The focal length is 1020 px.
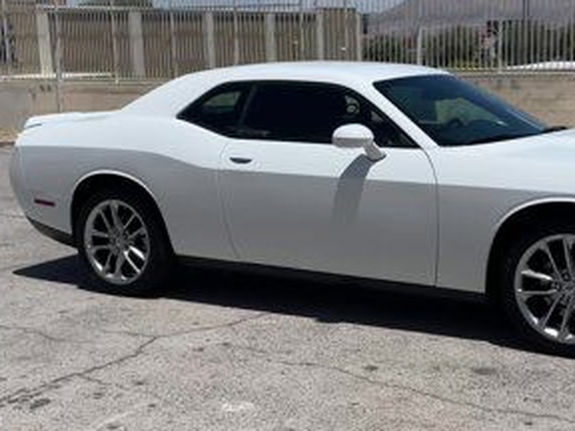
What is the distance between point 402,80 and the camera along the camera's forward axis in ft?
19.6

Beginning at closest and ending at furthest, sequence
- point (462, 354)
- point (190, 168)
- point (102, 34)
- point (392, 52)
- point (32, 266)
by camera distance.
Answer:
point (462, 354) → point (190, 168) → point (32, 266) → point (392, 52) → point (102, 34)

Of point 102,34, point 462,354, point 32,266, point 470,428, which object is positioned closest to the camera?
point 470,428

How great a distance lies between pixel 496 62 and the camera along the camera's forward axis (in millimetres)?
16499

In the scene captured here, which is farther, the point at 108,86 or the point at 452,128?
the point at 108,86

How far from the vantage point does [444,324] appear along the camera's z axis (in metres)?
5.74

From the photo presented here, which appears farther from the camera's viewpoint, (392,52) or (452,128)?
(392,52)

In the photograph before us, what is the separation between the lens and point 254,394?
4.72m

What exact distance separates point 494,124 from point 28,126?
10.7 ft

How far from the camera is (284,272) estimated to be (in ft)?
19.6

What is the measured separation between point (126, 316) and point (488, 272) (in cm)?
223

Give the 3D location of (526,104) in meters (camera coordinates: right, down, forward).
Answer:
(3.82, -1.78, 16.12)

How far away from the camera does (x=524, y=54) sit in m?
16.3

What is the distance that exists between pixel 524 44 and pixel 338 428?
13.0m

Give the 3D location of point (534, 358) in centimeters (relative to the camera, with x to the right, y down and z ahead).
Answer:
(125, 72, 506)

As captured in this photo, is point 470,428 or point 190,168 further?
point 190,168

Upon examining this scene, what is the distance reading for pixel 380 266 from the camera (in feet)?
18.2

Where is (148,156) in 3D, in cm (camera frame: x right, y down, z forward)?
(-85, -36, 634)

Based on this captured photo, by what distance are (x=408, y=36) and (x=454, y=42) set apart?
2.68 ft

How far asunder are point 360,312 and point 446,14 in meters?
11.6

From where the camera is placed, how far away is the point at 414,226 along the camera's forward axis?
17.6ft

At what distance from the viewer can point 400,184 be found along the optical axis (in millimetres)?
5390

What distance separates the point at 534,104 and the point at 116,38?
8.55 meters
